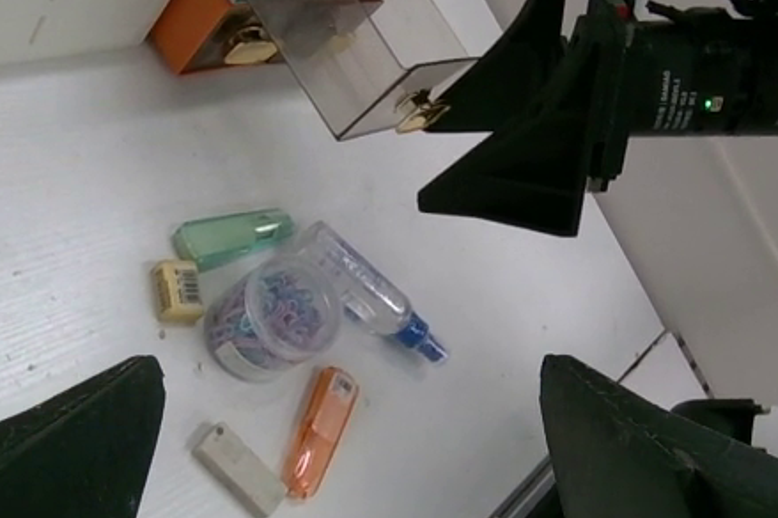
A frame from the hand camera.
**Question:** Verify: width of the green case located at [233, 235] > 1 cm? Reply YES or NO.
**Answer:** YES

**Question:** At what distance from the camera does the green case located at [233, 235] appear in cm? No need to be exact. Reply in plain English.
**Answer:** The depth is 42 cm.

